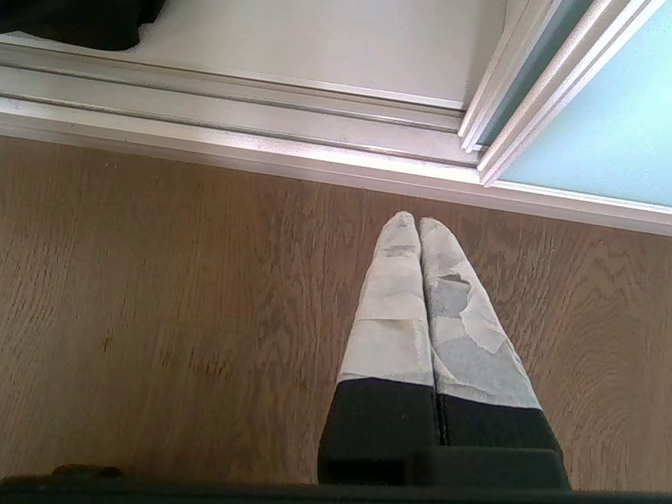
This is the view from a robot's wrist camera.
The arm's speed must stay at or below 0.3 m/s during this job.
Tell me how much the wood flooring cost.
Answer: The photo can't show what the flooring cost.
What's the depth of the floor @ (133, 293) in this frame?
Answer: Approximately 59.1 cm.
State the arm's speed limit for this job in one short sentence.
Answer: The arm's speed limit is 0.3 m/s.
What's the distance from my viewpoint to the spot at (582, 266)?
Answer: Approximately 55.5 cm.
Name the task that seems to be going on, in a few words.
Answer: Unclear, perhaps approaching a sliding door
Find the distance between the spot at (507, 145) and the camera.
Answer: Approximately 40.0 cm.
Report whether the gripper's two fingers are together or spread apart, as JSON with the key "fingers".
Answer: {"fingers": "together"}
